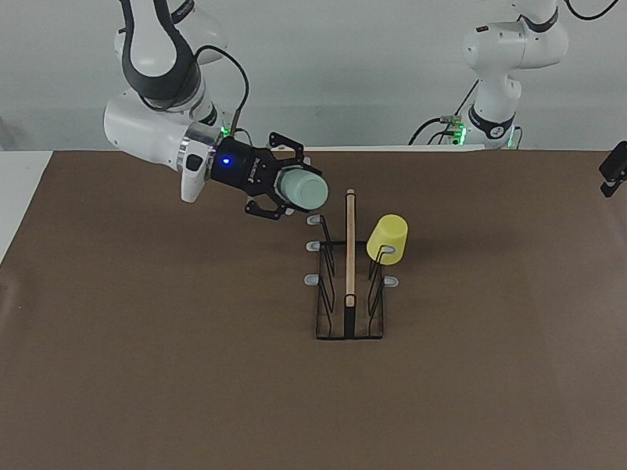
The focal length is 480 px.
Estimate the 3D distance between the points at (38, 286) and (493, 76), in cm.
112.6
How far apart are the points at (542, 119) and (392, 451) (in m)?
1.637
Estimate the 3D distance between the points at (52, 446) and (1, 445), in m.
0.087
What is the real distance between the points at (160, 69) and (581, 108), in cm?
179.6
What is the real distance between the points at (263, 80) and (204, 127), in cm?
110.3
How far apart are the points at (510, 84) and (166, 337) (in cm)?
100.1
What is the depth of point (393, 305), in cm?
99.1
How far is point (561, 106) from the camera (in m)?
1.944
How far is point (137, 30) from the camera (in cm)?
66.4
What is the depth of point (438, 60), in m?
1.754
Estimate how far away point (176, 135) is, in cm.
74.5
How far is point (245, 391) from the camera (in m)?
0.881
